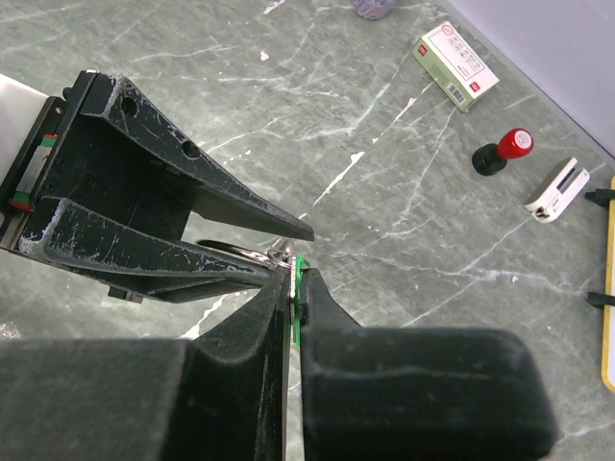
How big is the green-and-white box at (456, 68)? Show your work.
Physical size ≈ 11.1 cm
Edges: (426, 34), (481, 96)
Size in pixels = sqrt((481 - 426)^2 + (96 - 34)^2) = 83 px
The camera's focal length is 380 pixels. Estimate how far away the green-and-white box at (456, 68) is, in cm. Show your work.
Depth = focal length * physical size / size in pixels = 380 * 11.1 / 83 = 50.8 cm
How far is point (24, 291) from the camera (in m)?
0.38
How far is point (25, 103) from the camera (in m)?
0.14
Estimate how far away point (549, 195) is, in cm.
49.9
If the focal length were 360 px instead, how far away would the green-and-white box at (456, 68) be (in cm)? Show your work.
Depth = focal length * physical size / size in pixels = 360 * 11.1 / 83 = 48.1 cm
